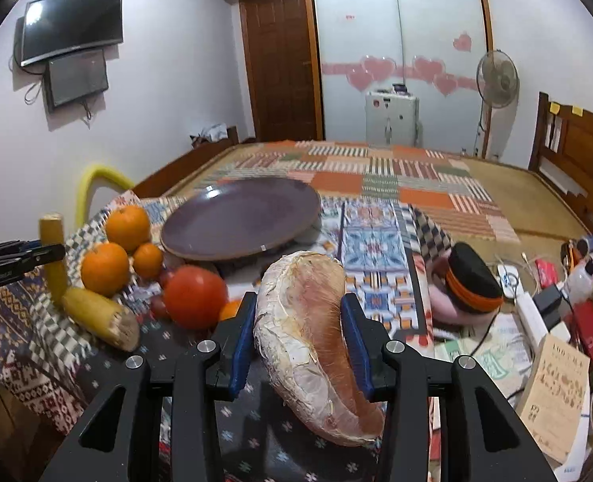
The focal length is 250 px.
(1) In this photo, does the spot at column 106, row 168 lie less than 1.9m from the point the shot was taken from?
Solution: yes
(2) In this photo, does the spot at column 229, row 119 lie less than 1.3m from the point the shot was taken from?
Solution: no
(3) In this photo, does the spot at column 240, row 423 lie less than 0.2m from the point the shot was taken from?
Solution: yes
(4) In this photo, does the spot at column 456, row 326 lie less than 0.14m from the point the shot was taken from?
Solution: no
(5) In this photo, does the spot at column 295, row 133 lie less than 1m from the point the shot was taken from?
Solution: no
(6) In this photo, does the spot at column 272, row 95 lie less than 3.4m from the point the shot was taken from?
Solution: yes
